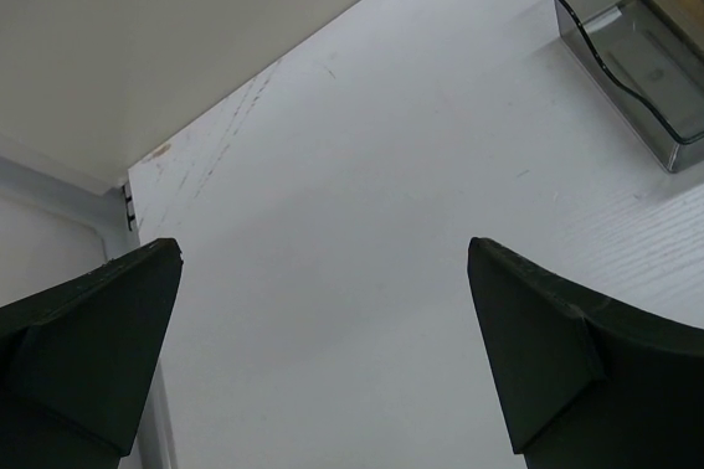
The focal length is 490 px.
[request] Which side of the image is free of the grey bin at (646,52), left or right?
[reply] Left.
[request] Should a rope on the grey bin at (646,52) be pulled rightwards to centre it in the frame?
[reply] No.
